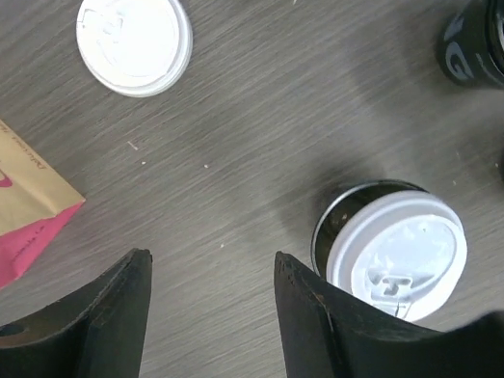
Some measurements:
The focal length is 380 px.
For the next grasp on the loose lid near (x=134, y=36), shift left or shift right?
left
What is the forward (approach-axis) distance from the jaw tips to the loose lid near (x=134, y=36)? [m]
0.205
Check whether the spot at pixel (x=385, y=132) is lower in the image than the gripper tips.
no
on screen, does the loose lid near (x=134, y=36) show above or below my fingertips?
above
